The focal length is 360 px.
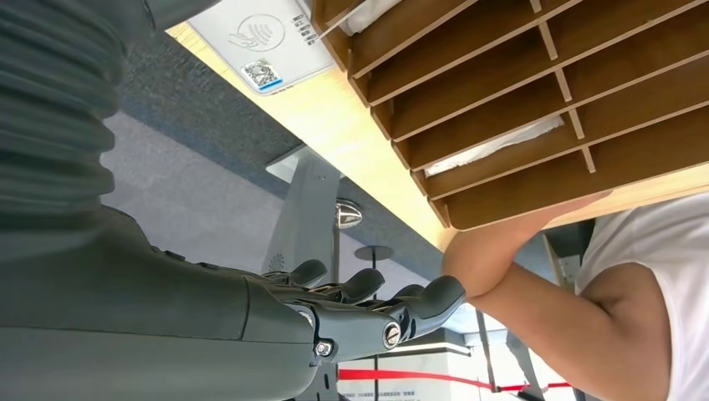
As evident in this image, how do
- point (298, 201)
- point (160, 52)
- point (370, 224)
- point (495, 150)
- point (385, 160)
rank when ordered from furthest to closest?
point (370, 224)
point (298, 201)
point (160, 52)
point (385, 160)
point (495, 150)

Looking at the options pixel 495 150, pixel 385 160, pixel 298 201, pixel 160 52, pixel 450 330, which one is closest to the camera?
pixel 495 150

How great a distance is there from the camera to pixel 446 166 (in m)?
0.251

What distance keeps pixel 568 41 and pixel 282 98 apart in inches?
9.31

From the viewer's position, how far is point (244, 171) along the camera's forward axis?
1.646m

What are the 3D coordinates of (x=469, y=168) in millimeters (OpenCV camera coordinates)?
(80, -25, 247)

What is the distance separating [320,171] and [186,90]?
1.909ft

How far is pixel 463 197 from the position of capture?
0.890ft

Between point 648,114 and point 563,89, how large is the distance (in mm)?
48

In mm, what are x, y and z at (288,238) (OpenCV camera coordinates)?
(-241, 124, 1345)

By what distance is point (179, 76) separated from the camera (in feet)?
3.892

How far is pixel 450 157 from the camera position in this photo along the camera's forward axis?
0.774 feet

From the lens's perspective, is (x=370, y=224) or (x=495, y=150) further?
(x=370, y=224)

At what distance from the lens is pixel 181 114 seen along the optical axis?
133.5 centimetres

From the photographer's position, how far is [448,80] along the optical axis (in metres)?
0.227

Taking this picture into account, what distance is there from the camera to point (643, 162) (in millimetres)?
211

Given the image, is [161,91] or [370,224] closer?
[161,91]

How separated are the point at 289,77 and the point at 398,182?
0.729 ft

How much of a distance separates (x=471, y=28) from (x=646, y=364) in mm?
570

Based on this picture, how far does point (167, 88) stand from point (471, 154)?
4.176 feet

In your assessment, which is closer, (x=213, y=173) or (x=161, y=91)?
(x=161, y=91)

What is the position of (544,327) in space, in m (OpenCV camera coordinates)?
(0.299, 0.192, 0.560)

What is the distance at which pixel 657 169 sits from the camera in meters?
0.205
